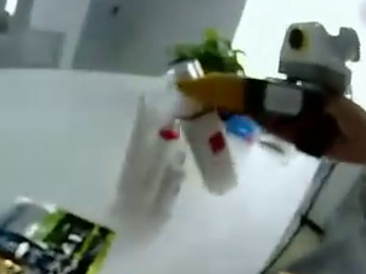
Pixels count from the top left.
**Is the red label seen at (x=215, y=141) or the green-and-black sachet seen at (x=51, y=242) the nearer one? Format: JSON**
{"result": "red label"}

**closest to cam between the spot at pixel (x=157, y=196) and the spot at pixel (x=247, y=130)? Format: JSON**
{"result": "spot at pixel (x=157, y=196)"}

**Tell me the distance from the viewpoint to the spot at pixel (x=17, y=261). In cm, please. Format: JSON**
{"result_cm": 22.4}

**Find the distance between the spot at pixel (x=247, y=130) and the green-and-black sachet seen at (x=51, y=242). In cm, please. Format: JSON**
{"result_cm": 88.4}

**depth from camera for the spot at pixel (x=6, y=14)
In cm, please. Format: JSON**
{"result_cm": 310.5}

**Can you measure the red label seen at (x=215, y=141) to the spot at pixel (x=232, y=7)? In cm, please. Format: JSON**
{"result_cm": 258.4}

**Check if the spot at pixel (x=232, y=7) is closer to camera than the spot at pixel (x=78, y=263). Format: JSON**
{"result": false}

